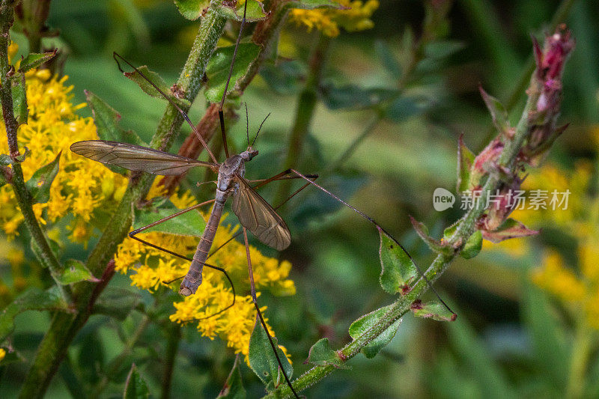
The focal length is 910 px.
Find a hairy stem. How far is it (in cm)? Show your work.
Location: (120, 218)
Edges: (30, 395), (219, 15)
Size in the image = √((219 − 30)² + (395 − 15)²) = 424 px
True size ≈ 7.2 cm
Depth = focal length × true size / size in the image = 910 × 7.2 / 424 = 15.5 cm
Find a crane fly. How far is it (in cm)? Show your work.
Location: (224, 189)
Edges: (78, 141), (290, 242)
Size in the image = √((290 − 78)² + (242 − 141)²) = 235 px
True size ≈ 4.2 cm
Depth = focal length × true size / size in the image = 910 × 4.2 / 235 = 16.3 cm
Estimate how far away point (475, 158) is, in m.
0.14
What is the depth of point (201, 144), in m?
0.17
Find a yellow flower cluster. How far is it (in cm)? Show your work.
Location: (212, 284)
Edges: (122, 243), (293, 294)
Size in the image = √((293 − 122)² + (294 − 243)²) = 178 px
True size ≈ 3.1 cm
Depth = focal length × true size / size in the image = 910 × 3.1 / 178 = 15.8 cm
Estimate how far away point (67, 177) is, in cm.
15.8
